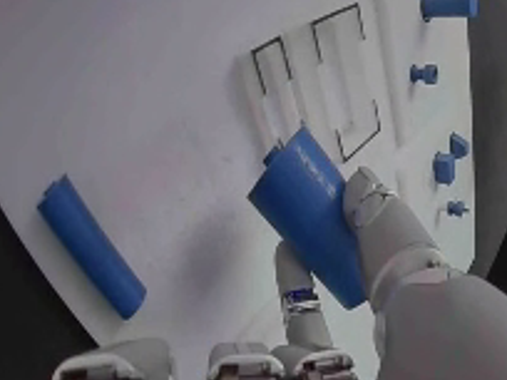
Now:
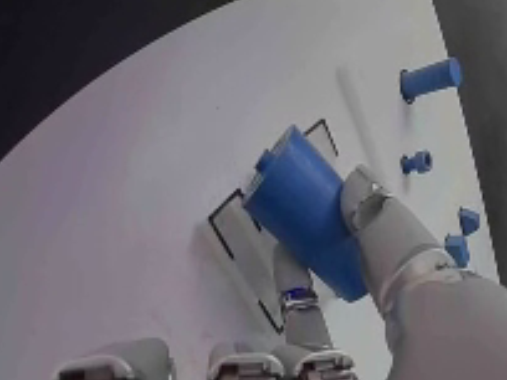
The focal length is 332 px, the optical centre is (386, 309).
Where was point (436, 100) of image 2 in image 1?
[449, 26]
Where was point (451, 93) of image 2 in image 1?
[462, 23]
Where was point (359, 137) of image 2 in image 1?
[379, 39]
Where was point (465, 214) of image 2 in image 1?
[456, 139]
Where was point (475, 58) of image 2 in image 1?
[488, 5]
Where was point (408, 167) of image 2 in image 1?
[416, 76]
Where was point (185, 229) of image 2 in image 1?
[222, 60]
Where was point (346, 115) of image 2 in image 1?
[372, 14]
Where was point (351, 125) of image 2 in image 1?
[375, 25]
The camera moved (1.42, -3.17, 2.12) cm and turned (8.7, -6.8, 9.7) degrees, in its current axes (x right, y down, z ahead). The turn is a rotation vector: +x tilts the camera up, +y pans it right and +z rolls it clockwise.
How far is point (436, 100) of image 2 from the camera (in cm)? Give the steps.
Match in image 1: (449, 26)
Lens distortion: too large to triangulate
Estimated depth ≈ 27.1 cm
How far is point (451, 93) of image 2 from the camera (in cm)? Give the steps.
Match in image 1: (462, 23)
Lens distortion: too large to triangulate
Estimated depth ≈ 29.6 cm
